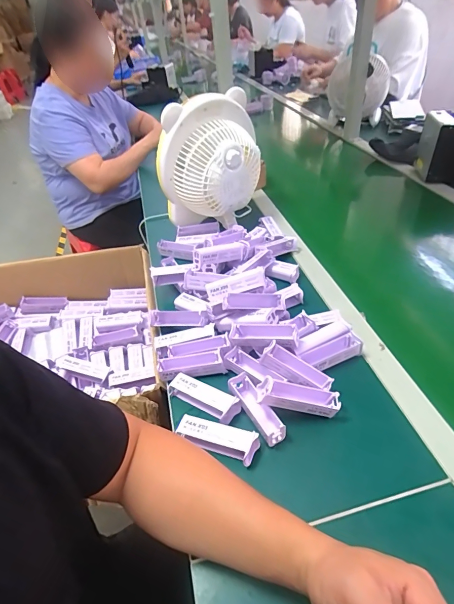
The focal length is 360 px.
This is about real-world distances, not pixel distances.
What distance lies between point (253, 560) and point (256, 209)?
2.582ft

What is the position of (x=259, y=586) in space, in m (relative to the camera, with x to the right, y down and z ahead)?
(0.032, 0.281, 0.356)

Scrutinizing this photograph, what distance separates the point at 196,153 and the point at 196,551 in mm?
689

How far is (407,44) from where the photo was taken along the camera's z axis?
145.9 centimetres

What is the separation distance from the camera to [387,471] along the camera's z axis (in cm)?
42.1

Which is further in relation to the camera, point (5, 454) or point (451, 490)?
point (451, 490)

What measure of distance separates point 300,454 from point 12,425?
1.069 feet

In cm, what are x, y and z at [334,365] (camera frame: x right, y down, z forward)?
(16.1, 9.6, 54.2)

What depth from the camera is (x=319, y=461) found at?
0.442 metres

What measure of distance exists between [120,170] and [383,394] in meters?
1.110

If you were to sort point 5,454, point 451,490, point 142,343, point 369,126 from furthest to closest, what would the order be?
point 369,126, point 142,343, point 451,490, point 5,454

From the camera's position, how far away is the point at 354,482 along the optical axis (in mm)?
418

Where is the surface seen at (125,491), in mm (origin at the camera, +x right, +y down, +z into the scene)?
(-105, 197, 374)

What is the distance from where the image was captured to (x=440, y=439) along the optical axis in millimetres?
449

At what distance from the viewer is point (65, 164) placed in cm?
123.4

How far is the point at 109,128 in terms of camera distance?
4.479 feet

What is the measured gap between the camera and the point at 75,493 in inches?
13.04

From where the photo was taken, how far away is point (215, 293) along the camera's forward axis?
610mm

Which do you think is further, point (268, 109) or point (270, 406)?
point (268, 109)

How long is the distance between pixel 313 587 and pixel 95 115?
1498mm

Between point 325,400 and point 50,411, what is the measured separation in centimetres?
32.4

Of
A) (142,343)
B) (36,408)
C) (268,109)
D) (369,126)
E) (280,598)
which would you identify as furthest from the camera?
(268,109)

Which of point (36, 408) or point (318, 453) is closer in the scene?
point (36, 408)
